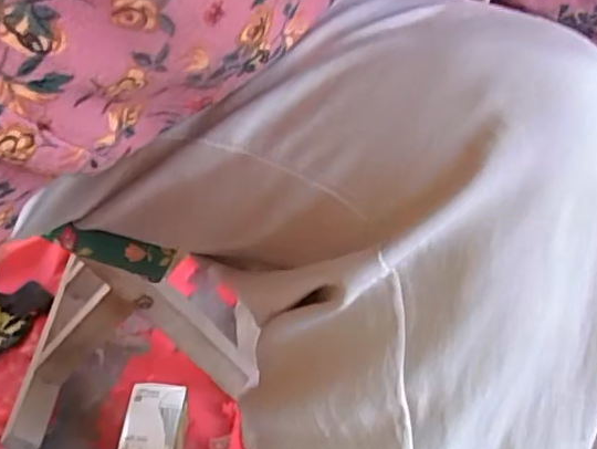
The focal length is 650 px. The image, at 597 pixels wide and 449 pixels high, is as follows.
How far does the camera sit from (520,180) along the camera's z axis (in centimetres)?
17.1

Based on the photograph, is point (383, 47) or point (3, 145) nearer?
point (3, 145)

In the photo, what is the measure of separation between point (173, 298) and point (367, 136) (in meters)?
0.39

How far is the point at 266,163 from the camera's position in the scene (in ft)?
0.70

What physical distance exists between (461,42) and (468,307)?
75mm

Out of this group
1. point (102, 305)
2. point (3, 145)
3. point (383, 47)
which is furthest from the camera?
point (102, 305)

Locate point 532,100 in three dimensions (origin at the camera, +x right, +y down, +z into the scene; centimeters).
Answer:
(6.0, -3.2, 17.3)

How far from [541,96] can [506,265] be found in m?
0.04

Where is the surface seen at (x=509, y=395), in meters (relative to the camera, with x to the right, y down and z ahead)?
(0.066, 0.054, 0.203)

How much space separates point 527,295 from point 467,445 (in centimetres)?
6.3

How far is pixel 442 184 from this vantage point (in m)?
0.18

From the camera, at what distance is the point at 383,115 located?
0.19m

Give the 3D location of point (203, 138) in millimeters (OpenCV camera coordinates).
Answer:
(-32, -28, 223)

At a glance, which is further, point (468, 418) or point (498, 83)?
point (468, 418)

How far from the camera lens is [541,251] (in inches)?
6.87

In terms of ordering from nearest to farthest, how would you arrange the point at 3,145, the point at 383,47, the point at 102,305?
the point at 3,145, the point at 383,47, the point at 102,305

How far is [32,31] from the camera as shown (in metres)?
0.15

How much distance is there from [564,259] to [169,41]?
0.389 ft

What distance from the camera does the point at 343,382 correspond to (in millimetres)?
214

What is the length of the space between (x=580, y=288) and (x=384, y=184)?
6.2 centimetres

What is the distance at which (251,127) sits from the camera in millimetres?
214

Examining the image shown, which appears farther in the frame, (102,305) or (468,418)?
(102,305)

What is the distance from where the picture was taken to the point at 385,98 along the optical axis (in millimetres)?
191
